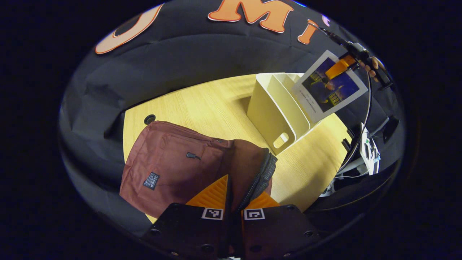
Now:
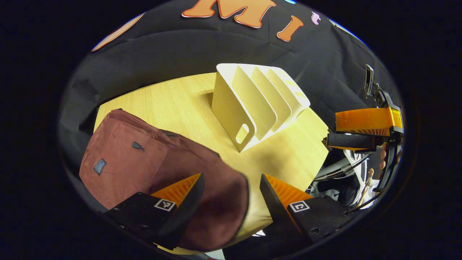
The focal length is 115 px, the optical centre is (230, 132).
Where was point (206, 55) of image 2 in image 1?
[234, 59]
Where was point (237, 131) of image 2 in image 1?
[276, 138]
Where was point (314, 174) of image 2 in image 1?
[334, 174]
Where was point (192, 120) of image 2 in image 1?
[230, 126]
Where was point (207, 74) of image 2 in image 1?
[235, 79]
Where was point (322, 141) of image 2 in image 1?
[342, 142]
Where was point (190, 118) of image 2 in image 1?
[229, 124]
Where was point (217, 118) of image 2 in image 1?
[254, 124]
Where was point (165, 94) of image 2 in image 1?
[198, 99]
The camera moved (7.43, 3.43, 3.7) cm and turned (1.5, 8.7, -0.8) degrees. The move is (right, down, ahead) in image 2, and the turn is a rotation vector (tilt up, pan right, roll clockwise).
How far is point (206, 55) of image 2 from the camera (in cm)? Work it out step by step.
Same point in image 1: (234, 59)
Lens distortion: too large to triangulate
Depth ≈ 43.1 cm
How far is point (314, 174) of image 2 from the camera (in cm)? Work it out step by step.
Same point in image 1: (334, 174)
Lens distortion: too large to triangulate
Depth ≈ 39.1 cm
